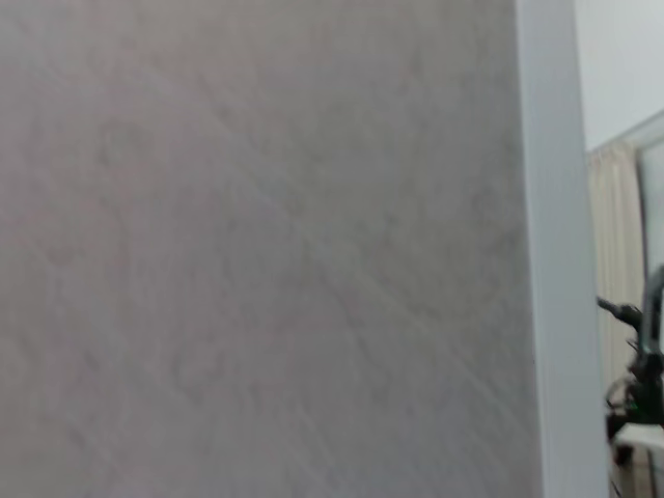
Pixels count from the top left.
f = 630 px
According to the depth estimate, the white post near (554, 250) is 21.8 in from the camera.
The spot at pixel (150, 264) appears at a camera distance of 20.0 in.
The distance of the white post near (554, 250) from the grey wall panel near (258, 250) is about 10.1 in.
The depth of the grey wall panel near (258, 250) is 20.5 in.
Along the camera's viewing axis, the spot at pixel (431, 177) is 21.6 in out.
